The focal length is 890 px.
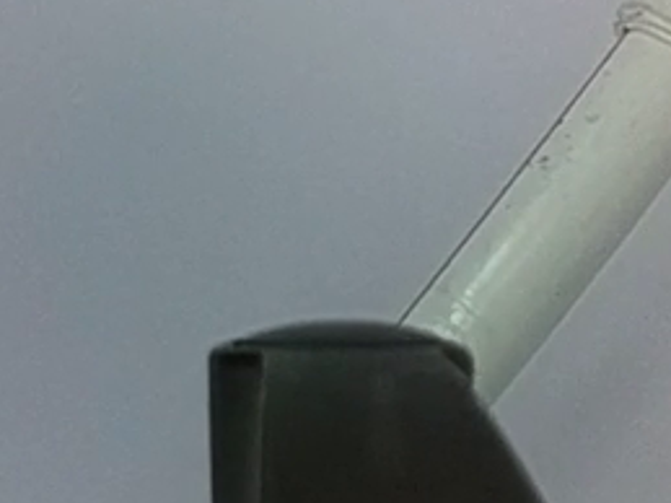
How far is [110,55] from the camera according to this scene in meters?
0.47

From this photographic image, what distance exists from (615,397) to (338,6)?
0.26 metres

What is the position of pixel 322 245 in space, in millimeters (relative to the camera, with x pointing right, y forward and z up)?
(-7, 473, 3)

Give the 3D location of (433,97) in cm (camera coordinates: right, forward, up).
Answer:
(5.0, 45.4, 7.9)

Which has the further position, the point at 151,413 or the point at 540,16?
the point at 151,413

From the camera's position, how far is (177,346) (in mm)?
491

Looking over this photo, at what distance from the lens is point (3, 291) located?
1.629 ft

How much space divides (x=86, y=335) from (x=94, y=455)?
74 millimetres

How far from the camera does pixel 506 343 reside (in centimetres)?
16.2

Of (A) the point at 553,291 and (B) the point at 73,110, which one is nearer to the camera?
(A) the point at 553,291

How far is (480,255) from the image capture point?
6.53 inches

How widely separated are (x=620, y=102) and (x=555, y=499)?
375 millimetres

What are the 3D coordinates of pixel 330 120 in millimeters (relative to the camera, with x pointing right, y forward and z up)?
(-3, 461, 68)

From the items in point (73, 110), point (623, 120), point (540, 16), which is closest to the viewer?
point (623, 120)

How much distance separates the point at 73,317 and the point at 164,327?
2.15 inches

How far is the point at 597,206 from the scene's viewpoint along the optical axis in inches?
6.36

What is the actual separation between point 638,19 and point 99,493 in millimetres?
445

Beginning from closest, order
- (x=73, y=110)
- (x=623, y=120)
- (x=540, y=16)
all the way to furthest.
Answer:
1. (x=623, y=120)
2. (x=540, y=16)
3. (x=73, y=110)

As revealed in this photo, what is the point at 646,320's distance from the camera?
464mm

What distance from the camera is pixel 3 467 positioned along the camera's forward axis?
51.7 cm

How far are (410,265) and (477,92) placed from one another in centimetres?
9.7

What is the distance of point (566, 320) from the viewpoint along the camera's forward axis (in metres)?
0.47
